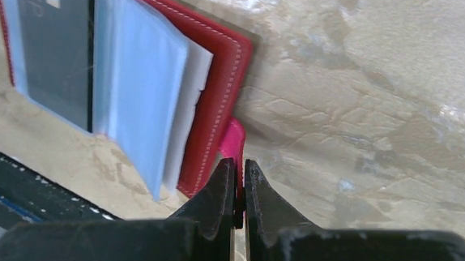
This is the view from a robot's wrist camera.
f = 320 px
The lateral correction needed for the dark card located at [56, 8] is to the left.
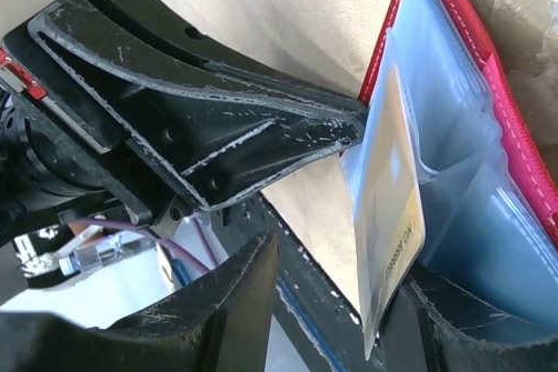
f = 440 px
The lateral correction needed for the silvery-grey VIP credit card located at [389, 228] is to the right.
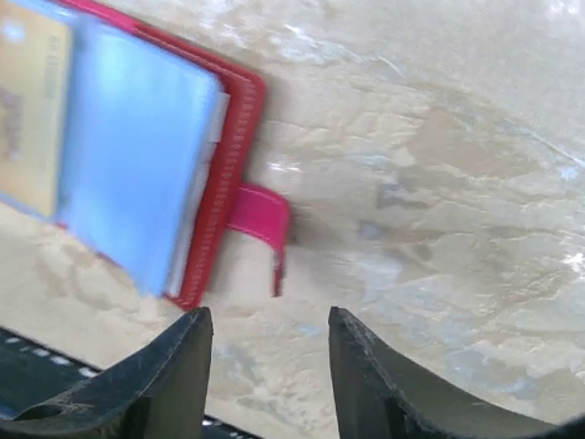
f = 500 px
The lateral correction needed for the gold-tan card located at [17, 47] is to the left.
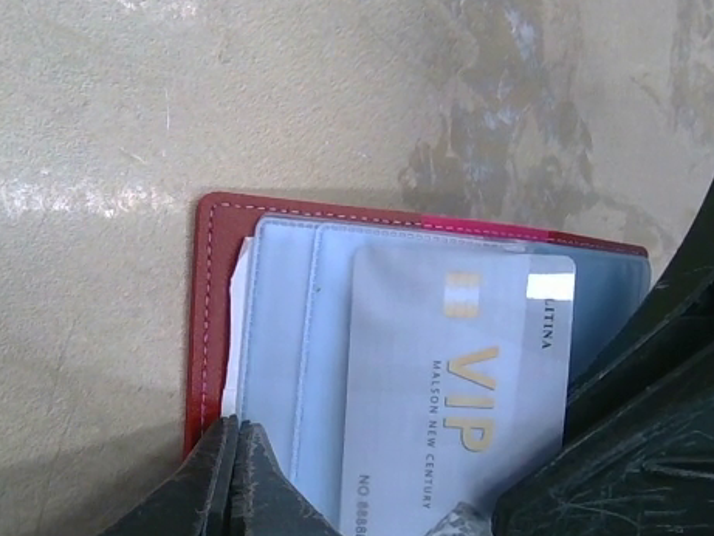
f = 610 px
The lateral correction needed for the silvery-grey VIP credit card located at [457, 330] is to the right.
